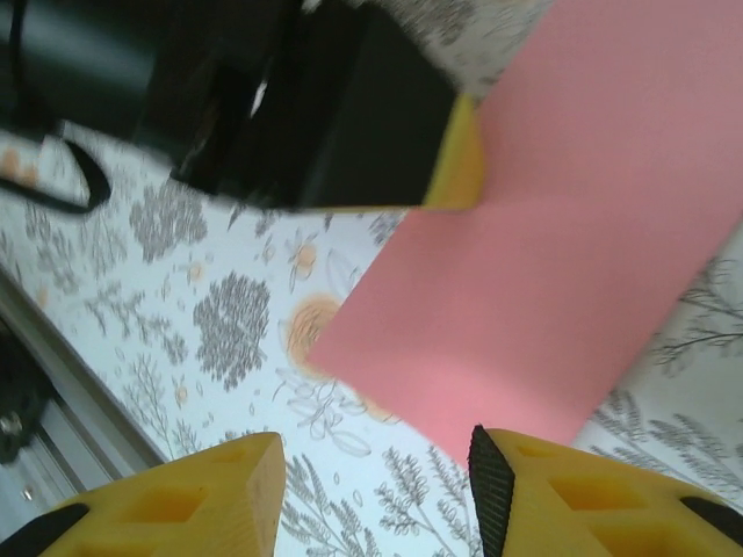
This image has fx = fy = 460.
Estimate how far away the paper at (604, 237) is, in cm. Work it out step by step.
True size ≈ 8.7 cm
Endpoints: (486, 155), (682, 291)
Size in the image = √((682 − 486)² + (291 − 155)²) = 239 px
Depth = focal length × true size / size in the image = 460 × 8.7 / 239 = 16.7 cm
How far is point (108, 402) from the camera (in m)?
0.29
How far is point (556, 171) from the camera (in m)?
0.17
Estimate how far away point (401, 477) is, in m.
0.20
